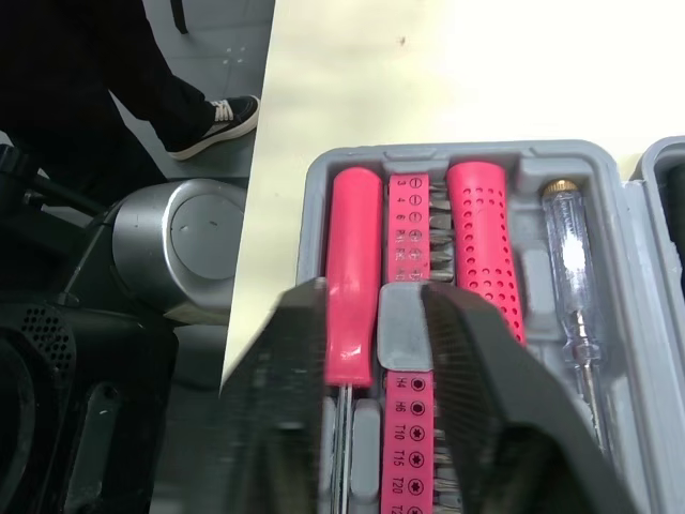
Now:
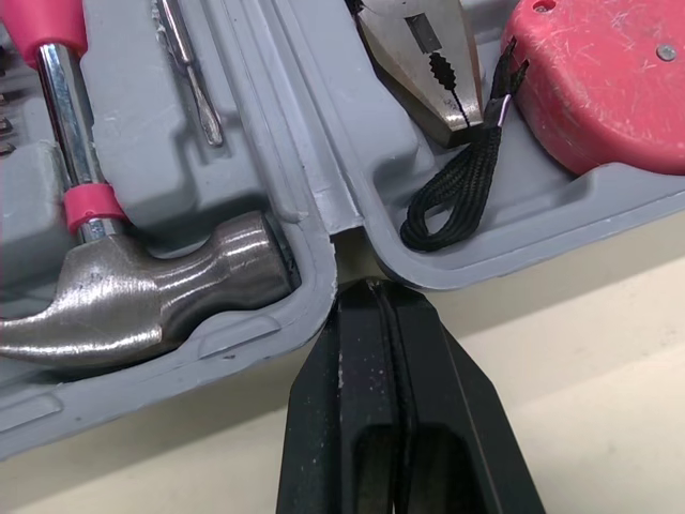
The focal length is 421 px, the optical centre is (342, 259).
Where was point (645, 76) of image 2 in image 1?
out of view
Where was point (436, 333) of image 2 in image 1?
on the gripper
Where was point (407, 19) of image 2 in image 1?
out of view
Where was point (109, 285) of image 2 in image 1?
out of view
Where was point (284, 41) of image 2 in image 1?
out of view
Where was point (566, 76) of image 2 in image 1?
out of view
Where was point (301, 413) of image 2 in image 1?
on the gripper
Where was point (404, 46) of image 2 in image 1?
out of view
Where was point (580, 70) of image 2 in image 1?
out of view
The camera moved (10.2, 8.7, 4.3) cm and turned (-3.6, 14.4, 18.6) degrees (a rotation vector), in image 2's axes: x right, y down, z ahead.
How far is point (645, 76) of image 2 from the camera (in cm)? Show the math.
In image 1: out of view, so can't triangulate
Estimated depth ≈ 9.6 cm
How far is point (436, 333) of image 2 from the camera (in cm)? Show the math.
In image 1: it moves with the camera, so can't triangulate
Estimated depth ≈ 7.4 cm
